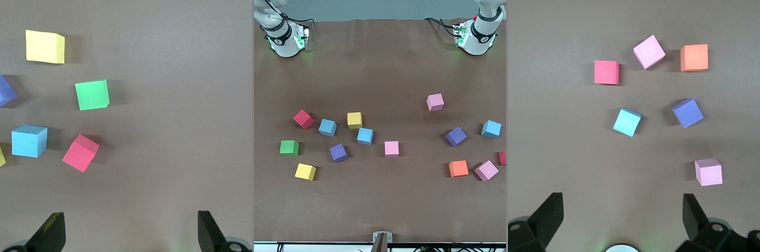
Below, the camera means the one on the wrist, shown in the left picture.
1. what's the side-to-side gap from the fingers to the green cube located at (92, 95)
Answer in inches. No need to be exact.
Estimate: 4 inches to the left.
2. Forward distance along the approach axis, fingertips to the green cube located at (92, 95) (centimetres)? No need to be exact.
Around 36 centimetres forward.
